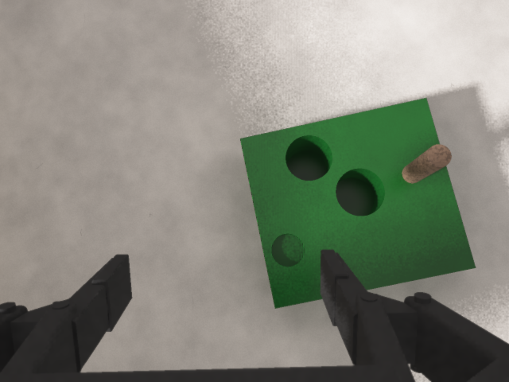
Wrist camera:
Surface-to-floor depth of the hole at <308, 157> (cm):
4.4
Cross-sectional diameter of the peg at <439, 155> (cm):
1.3
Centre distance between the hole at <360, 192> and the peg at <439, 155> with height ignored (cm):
3.7
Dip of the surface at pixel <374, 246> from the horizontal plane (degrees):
0
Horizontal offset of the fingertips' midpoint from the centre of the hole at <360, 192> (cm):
9.0
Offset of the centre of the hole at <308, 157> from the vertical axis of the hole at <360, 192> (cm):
4.2
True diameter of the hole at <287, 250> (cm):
2.2
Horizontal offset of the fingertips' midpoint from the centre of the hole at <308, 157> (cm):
8.5
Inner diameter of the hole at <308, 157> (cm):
3.3
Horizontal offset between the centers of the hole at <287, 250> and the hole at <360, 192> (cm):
6.3
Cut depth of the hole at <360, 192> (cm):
3.5
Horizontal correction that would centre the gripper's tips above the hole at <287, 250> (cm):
2.7
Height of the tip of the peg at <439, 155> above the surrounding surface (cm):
5.1
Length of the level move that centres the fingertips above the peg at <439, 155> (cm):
12.7
